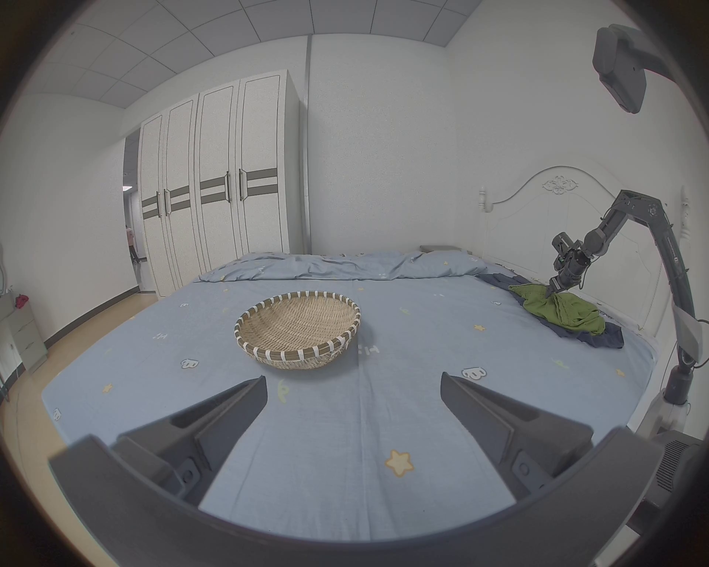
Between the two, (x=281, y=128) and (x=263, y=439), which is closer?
(x=263, y=439)

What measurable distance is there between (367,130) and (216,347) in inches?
80.92

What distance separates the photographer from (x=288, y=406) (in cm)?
27.2

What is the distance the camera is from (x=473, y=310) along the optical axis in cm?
58.1

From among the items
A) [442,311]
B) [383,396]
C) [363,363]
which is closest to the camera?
[383,396]

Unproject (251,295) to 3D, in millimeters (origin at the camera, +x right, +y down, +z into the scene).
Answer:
(-413, 48, 716)

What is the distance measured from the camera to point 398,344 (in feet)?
1.42

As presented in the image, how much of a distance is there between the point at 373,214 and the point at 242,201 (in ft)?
3.88

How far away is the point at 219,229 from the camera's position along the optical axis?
129.5 cm

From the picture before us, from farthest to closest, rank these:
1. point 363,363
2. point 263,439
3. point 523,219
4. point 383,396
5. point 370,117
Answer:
point 370,117, point 523,219, point 363,363, point 383,396, point 263,439

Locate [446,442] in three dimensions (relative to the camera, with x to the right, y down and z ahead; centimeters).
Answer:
(13.0, 22.4, 20.5)

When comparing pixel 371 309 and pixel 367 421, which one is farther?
pixel 371 309

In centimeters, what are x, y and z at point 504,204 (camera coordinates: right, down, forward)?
(104.8, -55.3, 106.4)

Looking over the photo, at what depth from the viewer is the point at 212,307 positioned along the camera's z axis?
0.60 metres

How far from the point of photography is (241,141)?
1.09m

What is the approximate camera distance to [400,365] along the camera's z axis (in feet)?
1.20

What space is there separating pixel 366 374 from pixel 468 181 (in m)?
1.91

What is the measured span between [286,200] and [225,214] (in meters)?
0.50

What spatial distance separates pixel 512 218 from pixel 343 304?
1285mm

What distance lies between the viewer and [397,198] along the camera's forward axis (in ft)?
5.86

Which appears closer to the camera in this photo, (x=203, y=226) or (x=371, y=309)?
(x=371, y=309)

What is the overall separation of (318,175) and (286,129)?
22.82 inches

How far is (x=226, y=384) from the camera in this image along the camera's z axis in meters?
0.30
